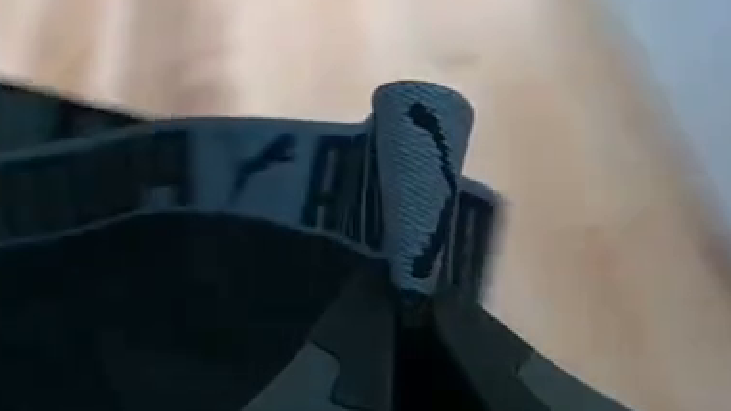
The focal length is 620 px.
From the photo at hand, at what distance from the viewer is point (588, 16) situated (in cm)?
37.6

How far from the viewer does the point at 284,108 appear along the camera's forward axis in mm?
357

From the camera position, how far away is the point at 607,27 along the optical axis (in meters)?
0.366

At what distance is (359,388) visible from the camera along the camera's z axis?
6.5cm

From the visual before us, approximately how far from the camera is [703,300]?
28.8 cm

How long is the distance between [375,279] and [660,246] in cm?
24.8

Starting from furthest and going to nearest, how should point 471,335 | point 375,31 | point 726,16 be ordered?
point 375,31 → point 726,16 → point 471,335

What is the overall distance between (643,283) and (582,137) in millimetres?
85

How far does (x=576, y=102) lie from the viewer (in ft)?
1.136

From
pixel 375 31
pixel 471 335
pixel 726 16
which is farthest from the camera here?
pixel 375 31

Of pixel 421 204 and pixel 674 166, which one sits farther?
pixel 674 166

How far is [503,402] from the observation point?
6.3 cm

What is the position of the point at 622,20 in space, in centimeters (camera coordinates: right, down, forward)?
(13.8, -10.0, 33.5)

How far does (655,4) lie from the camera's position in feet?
0.948

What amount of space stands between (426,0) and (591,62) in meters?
0.108

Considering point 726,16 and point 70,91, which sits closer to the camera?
point 726,16

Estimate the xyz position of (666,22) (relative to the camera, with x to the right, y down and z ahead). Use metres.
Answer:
(0.136, -0.083, 0.283)

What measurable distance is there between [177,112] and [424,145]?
29.1 cm

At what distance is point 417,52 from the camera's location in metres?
0.371

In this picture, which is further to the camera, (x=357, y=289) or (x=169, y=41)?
(x=169, y=41)

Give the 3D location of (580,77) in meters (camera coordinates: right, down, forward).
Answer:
(0.122, -0.073, 0.355)

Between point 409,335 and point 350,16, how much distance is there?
33.1 centimetres

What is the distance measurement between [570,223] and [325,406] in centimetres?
27.3
